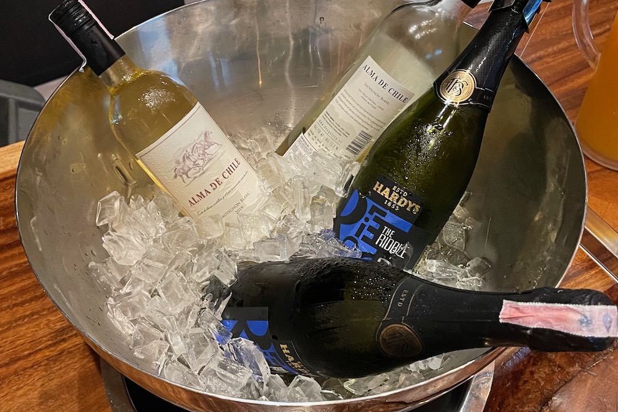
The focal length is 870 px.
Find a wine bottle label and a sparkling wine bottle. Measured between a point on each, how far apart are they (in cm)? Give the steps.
Wine bottle label: pixel (202, 167), depth ≈ 67.0 cm
Sparkling wine bottle: pixel (396, 316), depth ≈ 57.5 cm
Difference in the image plane ≈ 16.9 cm
Depth difference = 67.0 − 57.5 = 9.5 cm
Distance = √(difference in the image plane² + depth difference²) = √(16.9² + 9.5²) = 19.4 cm
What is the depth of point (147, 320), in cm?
65.6
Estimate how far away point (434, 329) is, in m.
0.544
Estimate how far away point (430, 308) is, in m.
0.550
